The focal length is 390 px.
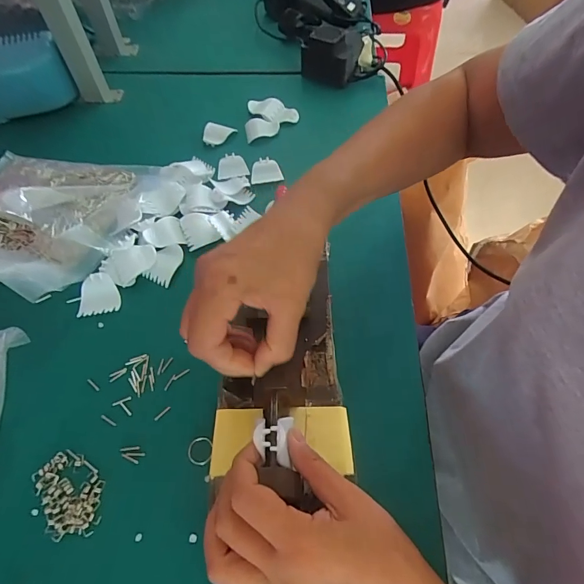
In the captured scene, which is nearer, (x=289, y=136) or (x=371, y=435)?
(x=371, y=435)

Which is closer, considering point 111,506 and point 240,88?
point 111,506

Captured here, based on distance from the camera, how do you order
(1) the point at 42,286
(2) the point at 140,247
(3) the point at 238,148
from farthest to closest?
(3) the point at 238,148
(2) the point at 140,247
(1) the point at 42,286

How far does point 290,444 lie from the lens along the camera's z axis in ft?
0.910

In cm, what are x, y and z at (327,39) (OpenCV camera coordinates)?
(4.9, -35.2, 54.2)

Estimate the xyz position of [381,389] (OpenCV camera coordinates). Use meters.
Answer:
(0.097, 0.107, 0.424)

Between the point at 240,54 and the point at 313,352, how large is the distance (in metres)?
0.571

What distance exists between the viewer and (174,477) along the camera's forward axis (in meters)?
0.303

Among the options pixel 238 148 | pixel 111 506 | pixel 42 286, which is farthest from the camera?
pixel 238 148

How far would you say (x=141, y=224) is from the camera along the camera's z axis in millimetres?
422

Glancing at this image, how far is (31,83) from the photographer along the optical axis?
52.5cm

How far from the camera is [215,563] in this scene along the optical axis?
238 mm

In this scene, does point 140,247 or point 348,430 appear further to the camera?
point 140,247

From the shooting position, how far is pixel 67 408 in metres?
0.337

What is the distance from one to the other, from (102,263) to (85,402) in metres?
0.144

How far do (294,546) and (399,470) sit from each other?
0.709 ft

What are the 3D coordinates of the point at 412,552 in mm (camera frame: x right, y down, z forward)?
(73, 157, 234)

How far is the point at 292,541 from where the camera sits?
217 millimetres

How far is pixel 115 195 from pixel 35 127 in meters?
0.256

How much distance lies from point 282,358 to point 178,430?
12.7 centimetres

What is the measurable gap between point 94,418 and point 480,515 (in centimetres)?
33.5

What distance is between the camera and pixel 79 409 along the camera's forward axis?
0.336 meters

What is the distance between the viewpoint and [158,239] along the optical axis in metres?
0.415
